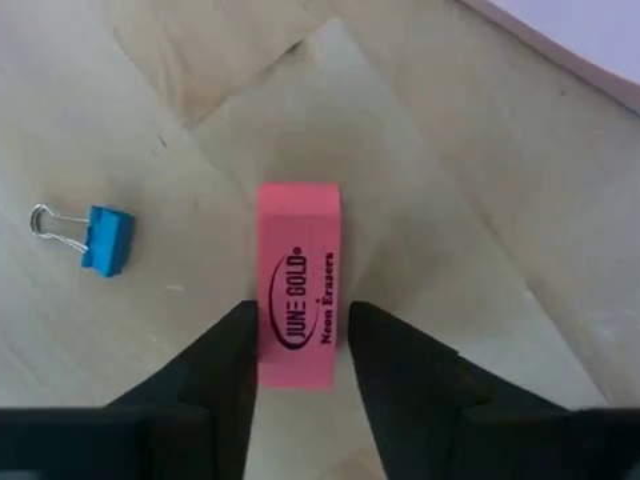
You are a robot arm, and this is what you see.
Query: Would moving the gripper rightward in the image take it from the blue binder clip toward the pink eraser?
Result: yes
Query: After a horizontal flip of the picture, which one should I tell a viewer is the leftmost, the blue binder clip or the pink eraser?
Result: the pink eraser
